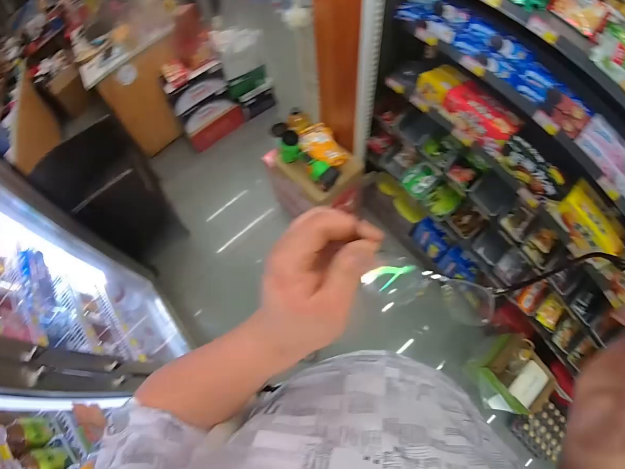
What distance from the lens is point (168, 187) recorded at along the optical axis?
7.299 feet

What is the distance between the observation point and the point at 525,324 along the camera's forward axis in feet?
3.947

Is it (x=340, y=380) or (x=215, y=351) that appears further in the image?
(x=340, y=380)

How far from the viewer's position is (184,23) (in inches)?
57.61

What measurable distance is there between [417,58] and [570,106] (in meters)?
0.689

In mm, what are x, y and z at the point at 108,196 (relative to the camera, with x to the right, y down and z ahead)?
(-1053, -211, 1424)

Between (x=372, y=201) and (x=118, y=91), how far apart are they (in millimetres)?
1643

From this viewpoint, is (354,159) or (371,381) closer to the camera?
(371,381)

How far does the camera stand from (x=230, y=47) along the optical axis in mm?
1697

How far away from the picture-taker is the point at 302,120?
142.8 centimetres

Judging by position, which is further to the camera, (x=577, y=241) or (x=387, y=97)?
(x=387, y=97)

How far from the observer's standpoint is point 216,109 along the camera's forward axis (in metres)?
1.961

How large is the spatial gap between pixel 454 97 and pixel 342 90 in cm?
43.9

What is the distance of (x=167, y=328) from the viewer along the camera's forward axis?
1317mm

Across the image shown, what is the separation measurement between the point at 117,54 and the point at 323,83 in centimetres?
130.8

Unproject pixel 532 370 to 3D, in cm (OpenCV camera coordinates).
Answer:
(97.8, 59.8, 110.8)

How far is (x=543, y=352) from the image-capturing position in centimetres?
106.3

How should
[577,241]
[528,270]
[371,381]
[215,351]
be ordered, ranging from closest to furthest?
[215,351], [371,381], [577,241], [528,270]

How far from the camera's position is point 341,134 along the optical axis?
4.565 ft

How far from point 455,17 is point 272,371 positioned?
973 mm

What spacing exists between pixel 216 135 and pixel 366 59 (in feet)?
4.931

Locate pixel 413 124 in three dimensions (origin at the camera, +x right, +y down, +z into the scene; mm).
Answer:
(372, -417, 1124)

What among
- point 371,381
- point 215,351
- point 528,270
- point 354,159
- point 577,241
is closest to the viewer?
point 215,351
